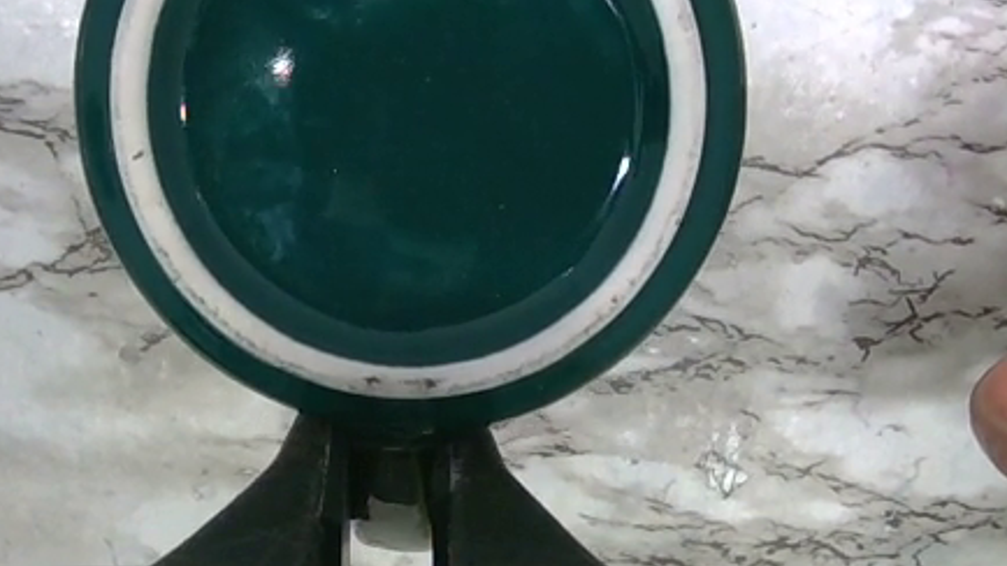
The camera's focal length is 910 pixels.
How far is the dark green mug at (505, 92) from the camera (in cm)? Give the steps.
Physical size ≈ 7.8 cm
Endpoints: (77, 92), (743, 92)
Size in the image = 743 - 77 = 666 px
Distance from the camera = focal length × physical size / size in the image = 910 × 7.8 / 666 = 10.7 cm
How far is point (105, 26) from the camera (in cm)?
10.5
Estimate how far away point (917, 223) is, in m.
0.20
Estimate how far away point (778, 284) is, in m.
0.20
